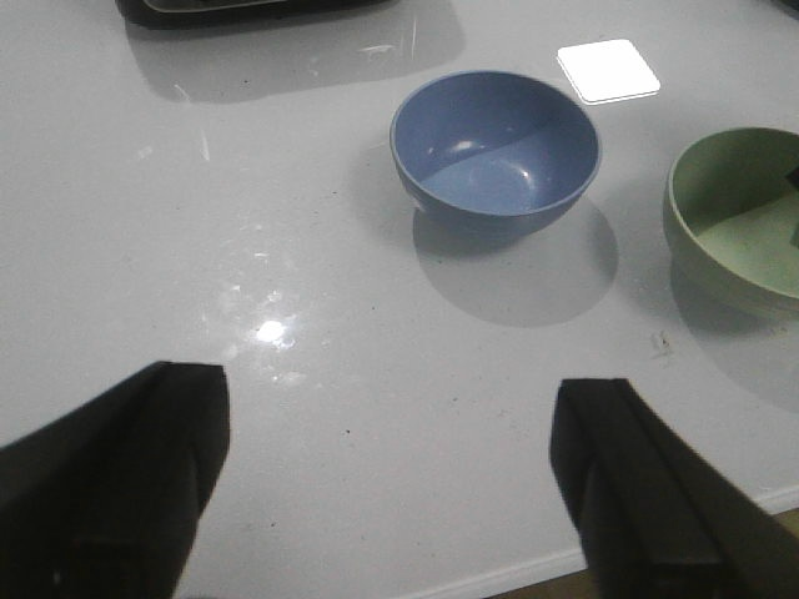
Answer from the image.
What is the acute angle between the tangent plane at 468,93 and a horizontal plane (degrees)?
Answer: around 64 degrees
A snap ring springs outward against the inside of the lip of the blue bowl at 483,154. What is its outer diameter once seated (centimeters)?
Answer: around 12.9 cm
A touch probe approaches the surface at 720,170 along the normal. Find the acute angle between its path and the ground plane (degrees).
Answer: around 30 degrees
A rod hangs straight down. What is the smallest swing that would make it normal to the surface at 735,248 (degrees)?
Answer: around 3 degrees
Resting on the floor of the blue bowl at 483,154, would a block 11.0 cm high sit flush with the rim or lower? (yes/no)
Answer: no
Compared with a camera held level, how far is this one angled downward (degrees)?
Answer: around 57 degrees
